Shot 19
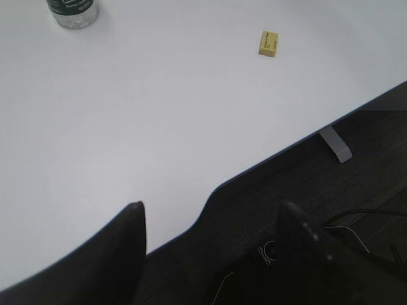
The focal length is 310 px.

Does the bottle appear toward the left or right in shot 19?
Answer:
Left.
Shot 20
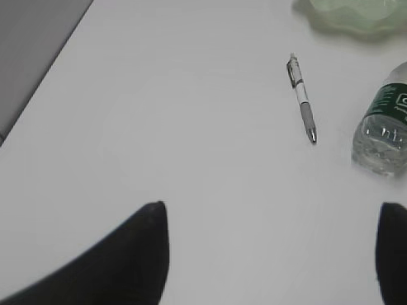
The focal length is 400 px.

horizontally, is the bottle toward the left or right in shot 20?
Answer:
Right.
